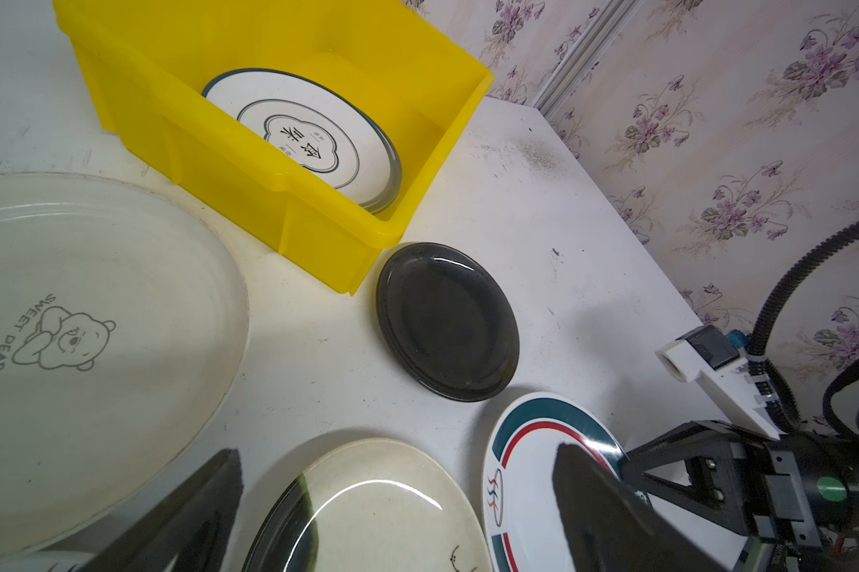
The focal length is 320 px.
Prompt: Which side of the white plate at 296,113 do I nudge, right or left, so it ends up closer to the middle of the image?
Response: left

Prompt: After a pan to centre the yellow plastic bin at 153,46 that stops halfway, on which side of centre does the yellow plastic bin at 153,46 remain, right or left?
Response: left

